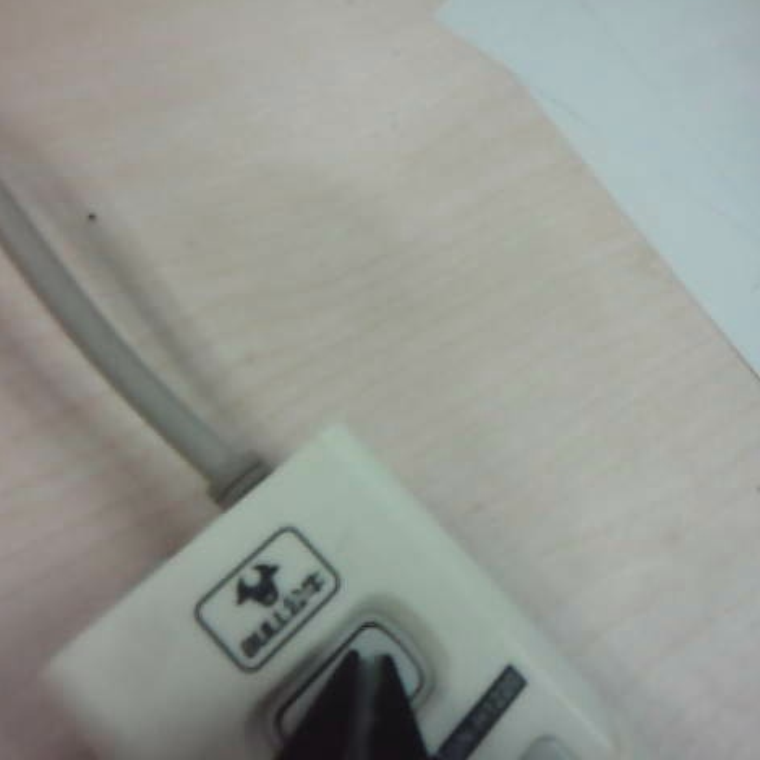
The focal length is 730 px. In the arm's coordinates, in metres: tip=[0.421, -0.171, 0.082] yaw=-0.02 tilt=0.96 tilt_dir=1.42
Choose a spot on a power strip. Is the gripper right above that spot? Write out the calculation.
Power strip: pixel (326, 564)
Where the gripper would land: (342, 683)
Offset right in the picture ~ -0.006 m
Offset up in the picture ~ 0.015 m
Picture right, in the arm's axes = (cos(yaw), sin(yaw)) = (cos(-0.02), sin(-0.02)) = (1.000, -0.020)
Picture up, in the arm's axes = (-sin(yaw), cos(yaw)) = (0.020, 1.000)
Move = offset right * picture right + offset up * picture up = -0.006 * (1.000, -0.020) + 0.015 * (0.020, 1.000) = (-0.006, 0.015) m
Target = tip + move = (0.421, -0.171) + (-0.006, 0.015) = (0.415, -0.156) m
Distance to move = sqrt((-0.006)**2 + 0.015**2) = 0.016 m
Lined up (within 0.02 m)? 0.016 < 0.02, so yes
